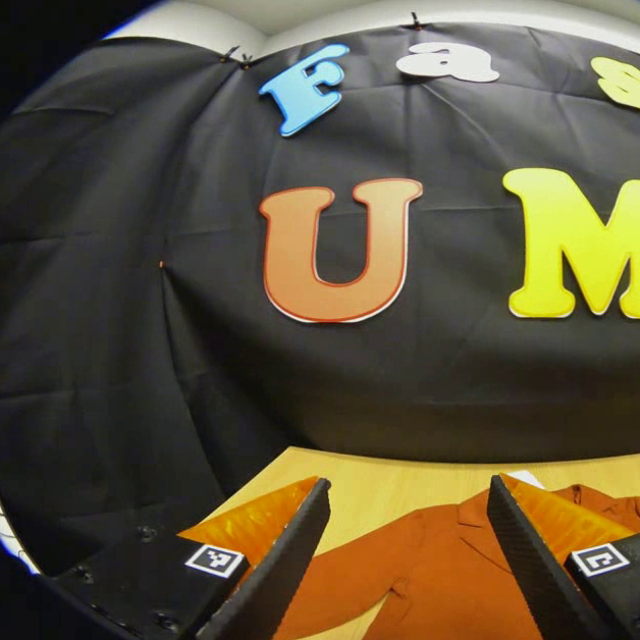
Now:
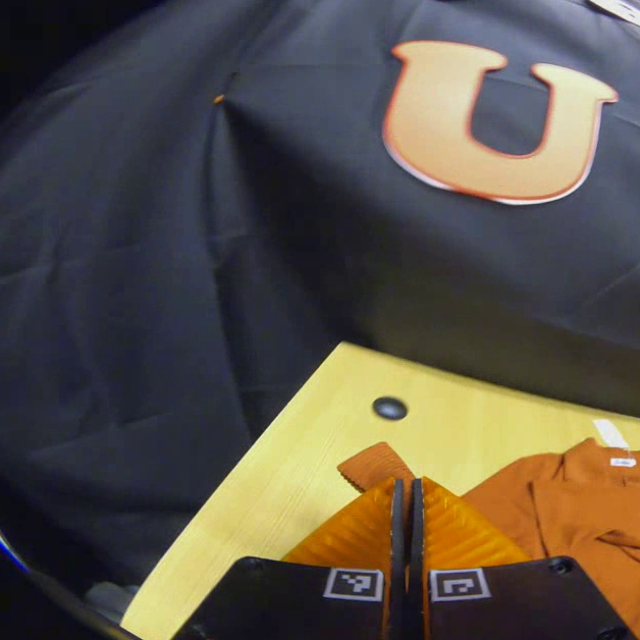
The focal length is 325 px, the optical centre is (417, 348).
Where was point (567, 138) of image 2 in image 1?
[384, 251]
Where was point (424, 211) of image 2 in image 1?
[302, 345]
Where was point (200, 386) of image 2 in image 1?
[192, 487]
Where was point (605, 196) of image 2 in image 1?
[428, 286]
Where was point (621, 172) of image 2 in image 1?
[436, 259]
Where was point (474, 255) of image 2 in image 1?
[347, 365]
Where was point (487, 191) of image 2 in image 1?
[339, 316]
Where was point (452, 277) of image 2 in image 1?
[340, 385]
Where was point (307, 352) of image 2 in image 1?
[267, 456]
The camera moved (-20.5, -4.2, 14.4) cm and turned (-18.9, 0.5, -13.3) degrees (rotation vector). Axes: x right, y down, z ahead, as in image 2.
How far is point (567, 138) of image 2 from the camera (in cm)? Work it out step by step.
Match in image 1: (384, 251)
Lens distortion: too large to triangulate
Depth ≈ 32.8 cm
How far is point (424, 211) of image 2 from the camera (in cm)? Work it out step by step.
Match in image 1: (302, 345)
Lens distortion: too large to triangulate
Depth ≈ 42.6 cm
